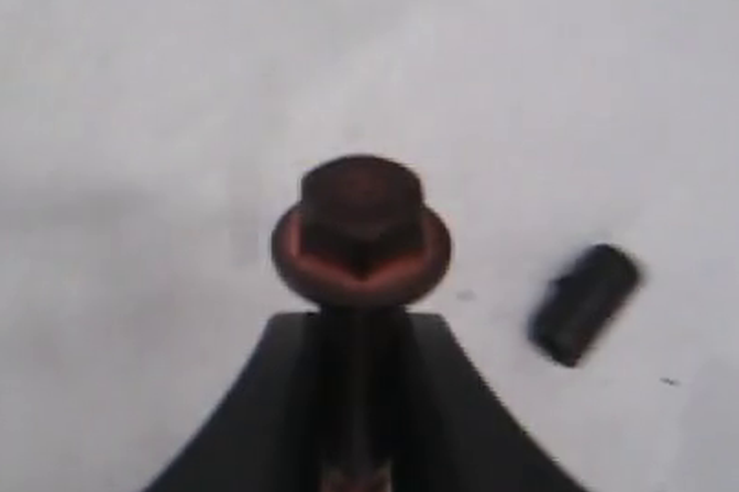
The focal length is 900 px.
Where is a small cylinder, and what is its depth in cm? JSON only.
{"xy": [580, 303], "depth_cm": 24.3}
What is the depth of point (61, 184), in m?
0.165
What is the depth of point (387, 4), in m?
0.196
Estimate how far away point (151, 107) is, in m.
0.171
